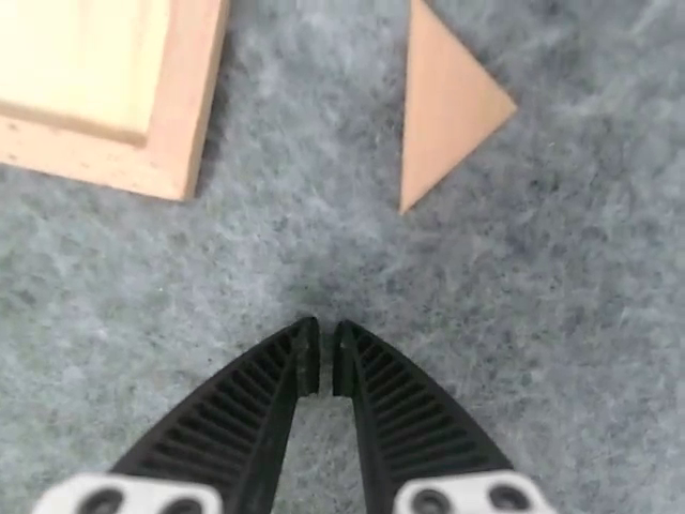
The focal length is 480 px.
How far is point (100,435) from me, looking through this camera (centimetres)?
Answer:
12.0 cm.
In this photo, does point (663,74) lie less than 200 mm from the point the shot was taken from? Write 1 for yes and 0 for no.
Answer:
1
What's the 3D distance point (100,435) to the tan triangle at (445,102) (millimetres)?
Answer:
115 mm.
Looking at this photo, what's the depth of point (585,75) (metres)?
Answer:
0.121 m.
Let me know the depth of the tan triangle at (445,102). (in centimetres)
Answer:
10.9 cm.
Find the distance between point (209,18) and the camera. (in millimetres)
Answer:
101 mm.
